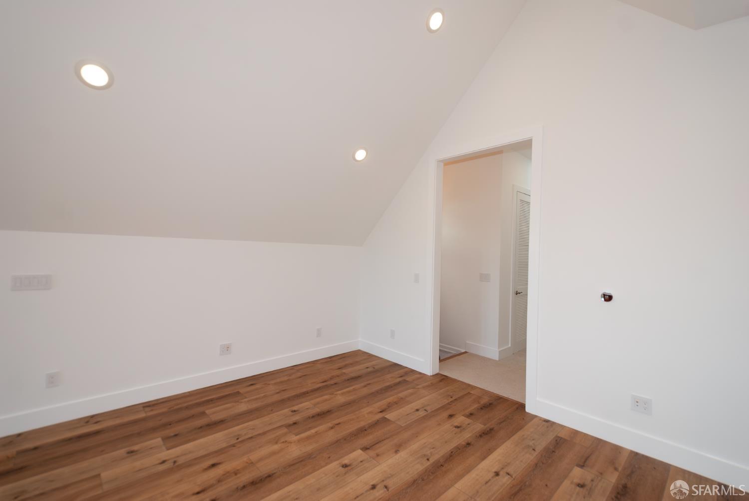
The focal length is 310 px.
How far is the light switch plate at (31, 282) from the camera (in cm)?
235.4
